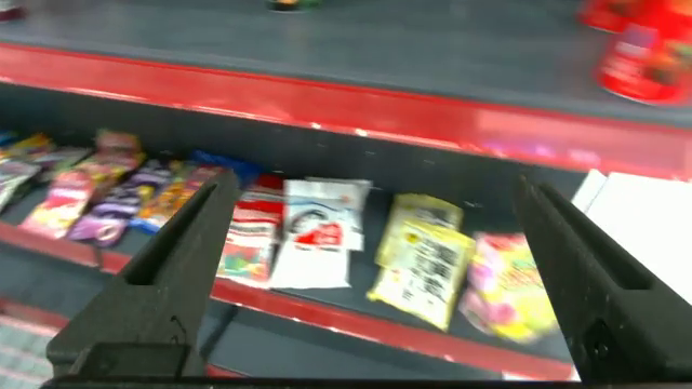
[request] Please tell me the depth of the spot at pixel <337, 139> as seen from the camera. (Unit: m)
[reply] Maybe 0.74 meters.
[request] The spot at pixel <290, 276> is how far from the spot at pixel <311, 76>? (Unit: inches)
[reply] I get 17 inches.
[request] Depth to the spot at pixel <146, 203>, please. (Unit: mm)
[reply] Around 759 millimeters.
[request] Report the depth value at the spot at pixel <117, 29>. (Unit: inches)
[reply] The camera is 16 inches from the spot at pixel <117, 29>.
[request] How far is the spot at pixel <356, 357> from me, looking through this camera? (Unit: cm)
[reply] It's about 95 centimeters away.
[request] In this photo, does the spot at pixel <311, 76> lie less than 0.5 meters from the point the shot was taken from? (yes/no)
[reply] yes
